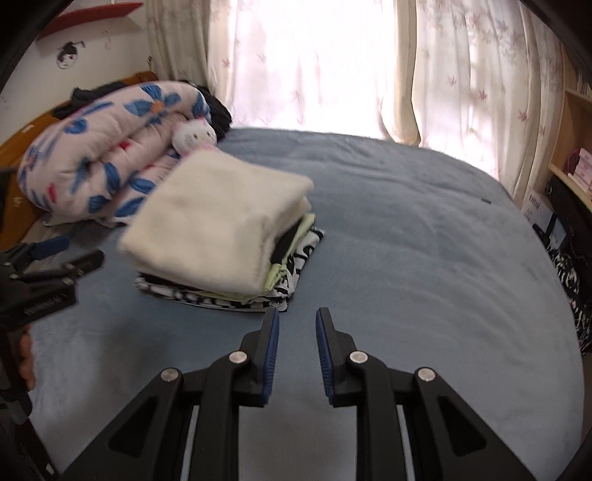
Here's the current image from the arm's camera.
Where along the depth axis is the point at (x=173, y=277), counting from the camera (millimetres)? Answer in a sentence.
The camera sees the point at (x=173, y=277) at a depth of 315 millimeters.

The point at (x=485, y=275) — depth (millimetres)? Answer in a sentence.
Looking through the camera, the point at (x=485, y=275) is about 385 millimeters away.

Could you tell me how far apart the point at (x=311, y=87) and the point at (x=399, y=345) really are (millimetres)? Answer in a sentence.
Going straight from the point at (x=311, y=87) to the point at (x=399, y=345) covers 1106 millimeters.

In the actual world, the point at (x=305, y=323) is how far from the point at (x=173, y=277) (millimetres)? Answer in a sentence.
In the real scene, the point at (x=305, y=323) and the point at (x=173, y=277) are separated by 219 millimeters, point to point.

